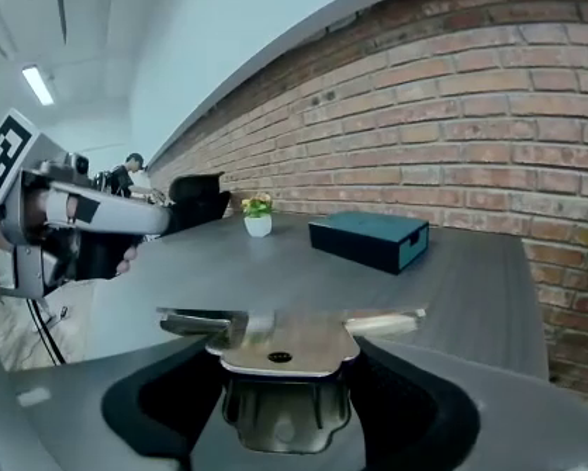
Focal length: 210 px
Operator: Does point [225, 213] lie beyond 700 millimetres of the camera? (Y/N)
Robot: Y
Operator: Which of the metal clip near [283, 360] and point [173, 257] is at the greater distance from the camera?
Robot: I'd go with point [173, 257].
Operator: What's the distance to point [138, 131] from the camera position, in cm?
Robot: About 260.9 centimetres.
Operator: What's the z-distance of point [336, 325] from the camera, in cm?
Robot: Around 9.9 centimetres.
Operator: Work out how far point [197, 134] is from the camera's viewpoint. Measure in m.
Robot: It's about 1.471 metres away.
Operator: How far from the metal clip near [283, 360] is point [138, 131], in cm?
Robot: They're about 383.0 centimetres apart.
